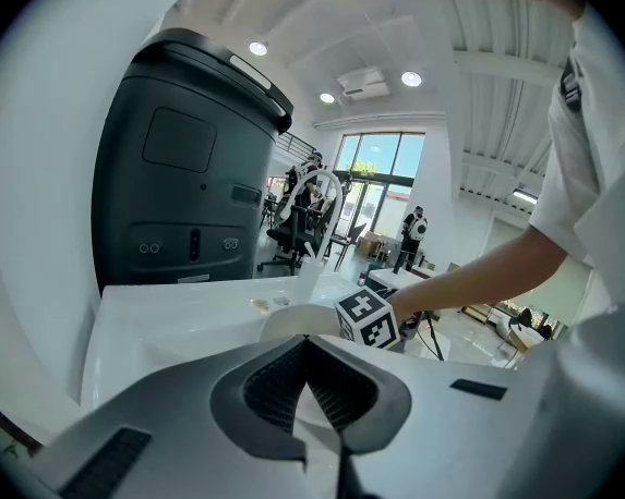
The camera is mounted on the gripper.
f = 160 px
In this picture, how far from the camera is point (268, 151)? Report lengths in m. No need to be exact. It's roughly 0.48 metres from the lens.
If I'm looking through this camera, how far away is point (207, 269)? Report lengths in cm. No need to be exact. Around 43 centimetres.
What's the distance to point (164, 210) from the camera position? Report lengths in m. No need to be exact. It's 0.28 metres away.
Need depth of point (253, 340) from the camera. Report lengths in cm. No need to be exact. Point (253, 340) sits about 26 centimetres away.
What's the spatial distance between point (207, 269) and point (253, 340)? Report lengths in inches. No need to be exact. Approximately 11 inches.
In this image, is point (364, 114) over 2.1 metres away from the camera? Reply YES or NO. YES.
